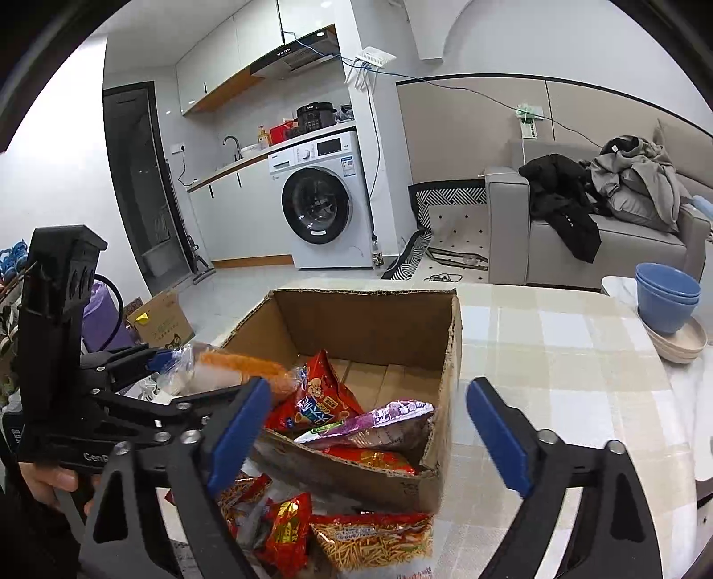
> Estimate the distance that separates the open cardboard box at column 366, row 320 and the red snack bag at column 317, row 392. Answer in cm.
Close to 10 cm.
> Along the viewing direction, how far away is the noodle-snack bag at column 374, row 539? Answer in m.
I'd say 0.13 m.
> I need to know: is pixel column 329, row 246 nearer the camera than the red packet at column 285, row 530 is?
nope
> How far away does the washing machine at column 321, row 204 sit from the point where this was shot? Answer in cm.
It's roughly 205 cm from the lens.
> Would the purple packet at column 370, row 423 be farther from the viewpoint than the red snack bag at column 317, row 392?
nope
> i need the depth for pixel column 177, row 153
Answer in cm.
It's 221 cm away.
